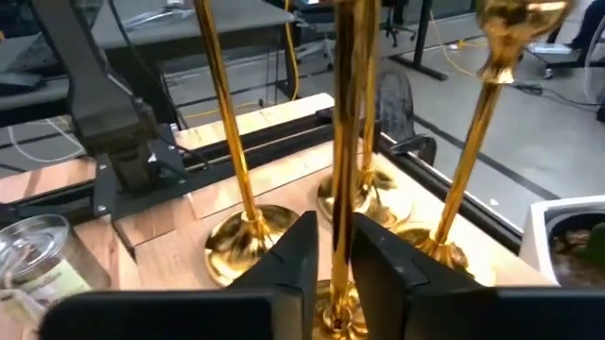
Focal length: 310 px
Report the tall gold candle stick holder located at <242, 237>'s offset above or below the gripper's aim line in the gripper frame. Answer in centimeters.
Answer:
Down by 4.5 cm.
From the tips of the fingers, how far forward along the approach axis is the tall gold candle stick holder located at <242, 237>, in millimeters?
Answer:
60 mm.
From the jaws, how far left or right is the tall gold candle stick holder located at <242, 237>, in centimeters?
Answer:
Left by 5.0 cm.
